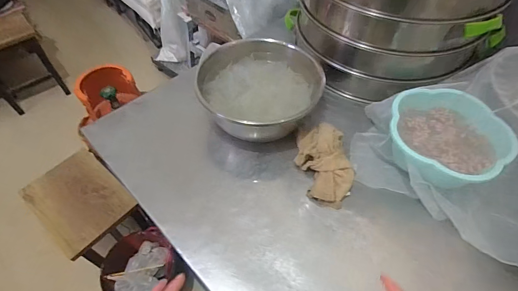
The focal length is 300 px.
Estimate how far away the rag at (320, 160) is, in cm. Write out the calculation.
Opposite edges: (313, 126), (337, 209)
Actual size ~ 20.8 cm
Size in pixels = sqrt((337 - 313)**2 + (209 - 126)**2) = 86 px
Distance = focal length * actual size / size in pixels = 300 * 20.8 / 86 = 72.6 cm
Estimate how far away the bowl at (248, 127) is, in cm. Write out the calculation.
Opposite edges: (195, 88), (324, 88)
Actual size ~ 35.9 cm
Size in pixels = 324 - 195 = 129 px
Distance = focal length * actual size / size in pixels = 300 * 35.9 / 129 = 83.5 cm
